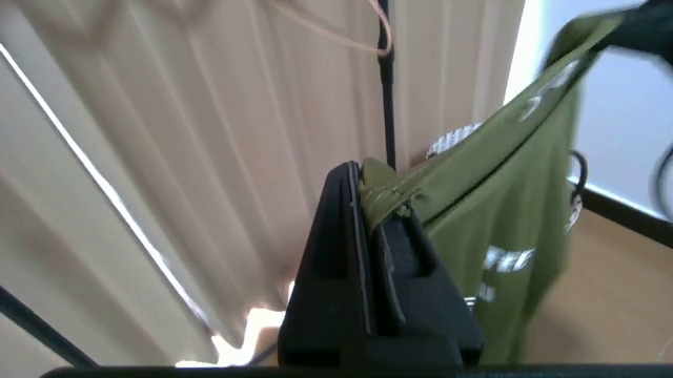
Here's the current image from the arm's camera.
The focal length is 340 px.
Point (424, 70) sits 1028mm from the camera.
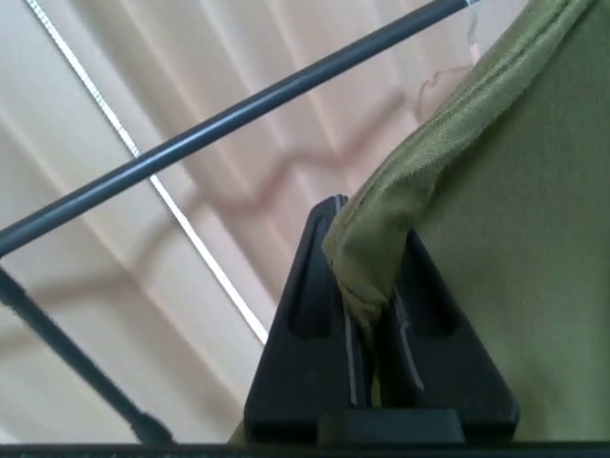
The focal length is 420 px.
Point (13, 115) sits 545mm from the camera.
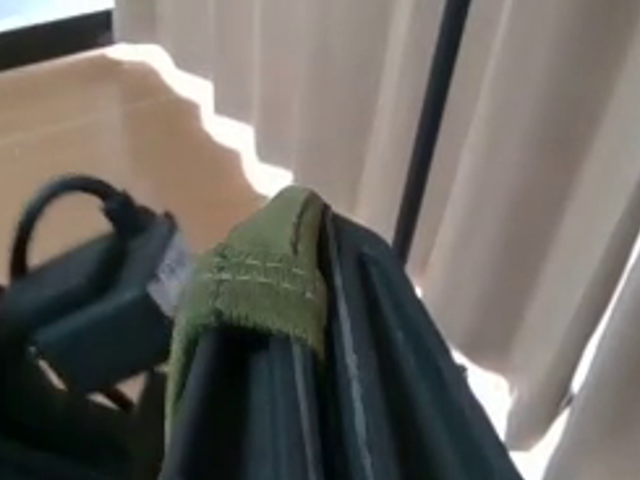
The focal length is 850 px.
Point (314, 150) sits 1316mm from the camera.
